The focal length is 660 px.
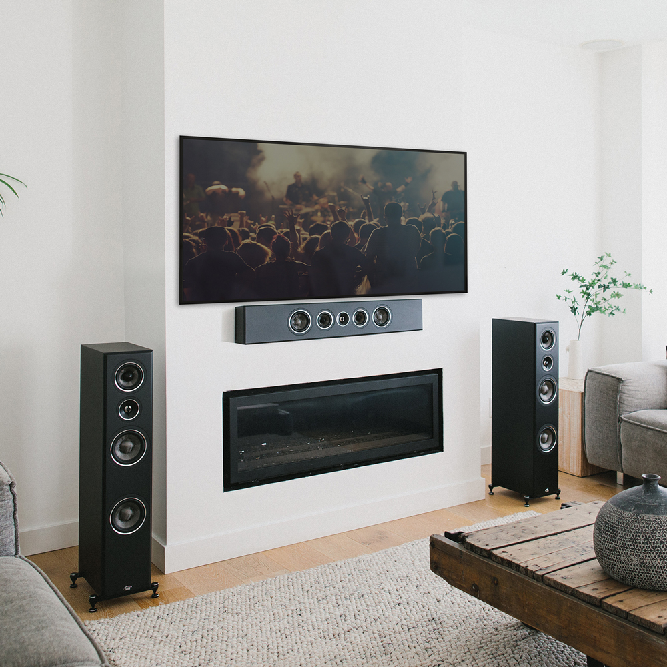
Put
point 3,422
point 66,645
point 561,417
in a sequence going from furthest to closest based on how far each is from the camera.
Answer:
point 561,417 → point 3,422 → point 66,645

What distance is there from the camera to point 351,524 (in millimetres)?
3141

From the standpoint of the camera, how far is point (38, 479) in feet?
9.39

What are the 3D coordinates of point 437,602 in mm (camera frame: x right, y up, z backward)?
(380, -981, -2414)

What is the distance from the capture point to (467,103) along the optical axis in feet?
13.0

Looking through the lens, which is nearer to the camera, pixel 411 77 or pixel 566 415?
pixel 411 77

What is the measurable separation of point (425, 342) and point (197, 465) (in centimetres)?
129

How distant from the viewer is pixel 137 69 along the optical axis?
9.31 feet

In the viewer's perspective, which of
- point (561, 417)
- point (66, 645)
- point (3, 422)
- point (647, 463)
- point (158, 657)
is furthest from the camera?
point (561, 417)

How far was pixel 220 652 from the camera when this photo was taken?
2.10 meters

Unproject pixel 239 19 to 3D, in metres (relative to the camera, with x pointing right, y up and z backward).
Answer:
(-0.39, 1.30, -2.74)

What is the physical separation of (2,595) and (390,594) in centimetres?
143

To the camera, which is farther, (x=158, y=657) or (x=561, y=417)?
(x=561, y=417)

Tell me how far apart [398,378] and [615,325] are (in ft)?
7.03

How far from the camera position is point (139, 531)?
2445mm

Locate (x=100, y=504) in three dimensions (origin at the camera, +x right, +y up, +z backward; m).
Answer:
(-0.84, -0.62, -2.40)

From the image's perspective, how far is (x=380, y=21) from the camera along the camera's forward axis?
10.2 ft

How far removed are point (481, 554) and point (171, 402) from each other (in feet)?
4.49

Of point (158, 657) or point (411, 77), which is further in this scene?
point (411, 77)

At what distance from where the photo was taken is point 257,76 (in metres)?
2.81

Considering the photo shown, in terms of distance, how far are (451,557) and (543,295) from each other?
2.74 meters

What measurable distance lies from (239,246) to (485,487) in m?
1.86

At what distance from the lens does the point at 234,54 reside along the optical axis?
274 cm
